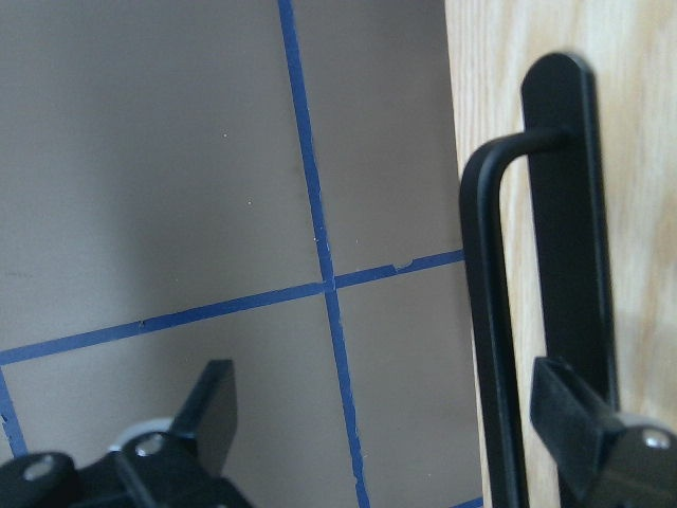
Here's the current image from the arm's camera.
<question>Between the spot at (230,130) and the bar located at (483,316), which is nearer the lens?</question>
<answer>bar located at (483,316)</answer>
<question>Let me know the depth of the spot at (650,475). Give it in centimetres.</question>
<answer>8.9</answer>
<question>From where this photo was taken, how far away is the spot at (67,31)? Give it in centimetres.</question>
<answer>31.5</answer>
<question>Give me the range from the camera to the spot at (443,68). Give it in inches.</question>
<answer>14.9</answer>
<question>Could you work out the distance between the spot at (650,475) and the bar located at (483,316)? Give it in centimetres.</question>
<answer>5.9</answer>
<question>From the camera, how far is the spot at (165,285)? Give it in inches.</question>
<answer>14.1</answer>
